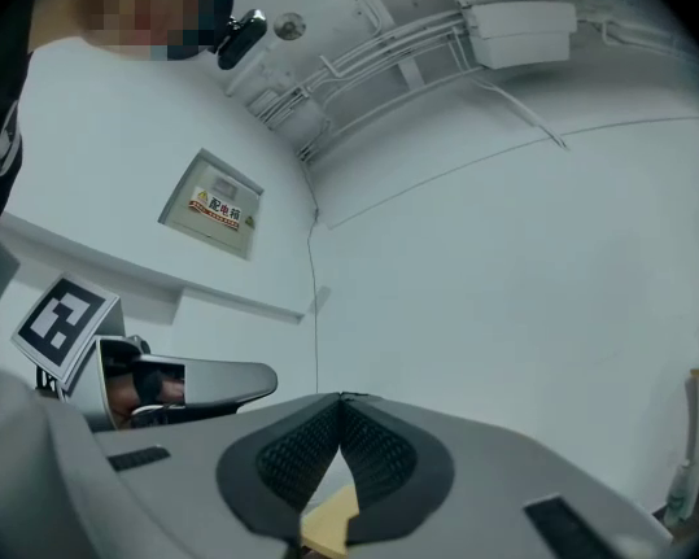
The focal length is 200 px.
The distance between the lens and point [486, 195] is 87.1 cm.
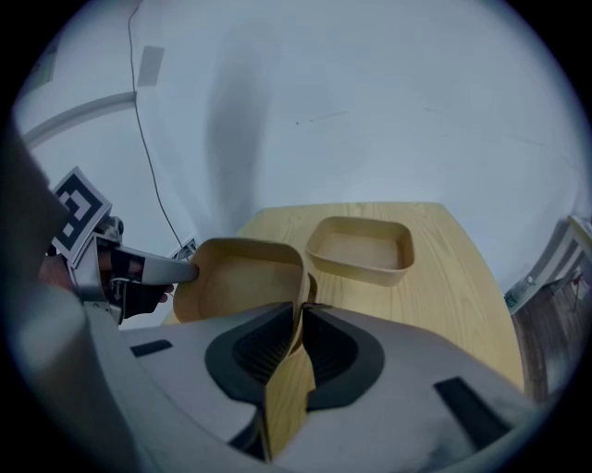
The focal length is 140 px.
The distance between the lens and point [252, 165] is 42.6 cm.
